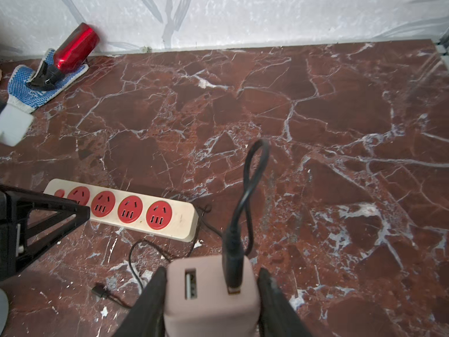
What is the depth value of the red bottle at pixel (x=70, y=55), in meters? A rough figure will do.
Approx. 0.45 meters
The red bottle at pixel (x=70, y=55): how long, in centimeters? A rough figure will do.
Approx. 18 centimeters
